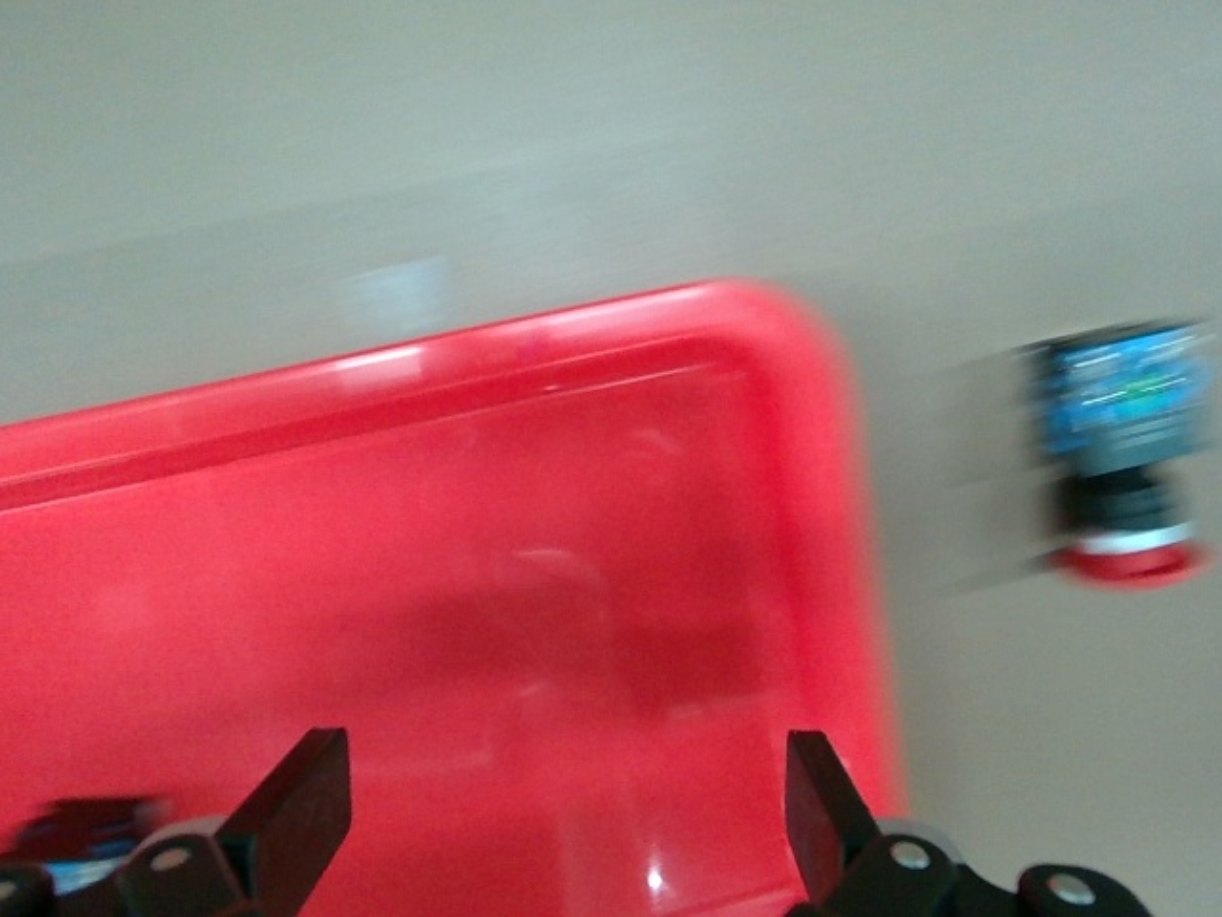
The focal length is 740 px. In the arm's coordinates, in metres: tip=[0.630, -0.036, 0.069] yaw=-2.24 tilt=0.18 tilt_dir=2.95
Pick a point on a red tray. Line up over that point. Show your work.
Red tray: pixel (545, 553)
Where the gripper would land: (565, 607)
Error right in the picture ≈ -0.006 m
Error up in the picture ≈ 0.018 m
Picture right, in the arm's axes = (cos(yaw), sin(yaw)) = (cos(-2.24), sin(-2.24)) = (-0.620, -0.784)
Picture up, in the arm's axes = (-sin(yaw), cos(yaw)) = (0.784, -0.620)
Move = error right × picture right + error up × picture up = -0.006 × (-0.620, -0.784) + 0.018 × (0.784, -0.620) = (0.018, -0.006) m
New position = tip + move = (0.630, -0.036) + (0.018, -0.006) = (0.648, -0.042) m
Length of the move = √(0.018² + (-0.006)²) = 0.019 m
Lined up before moving (within 0.02 m)? 0.019 < 0.02, so yes
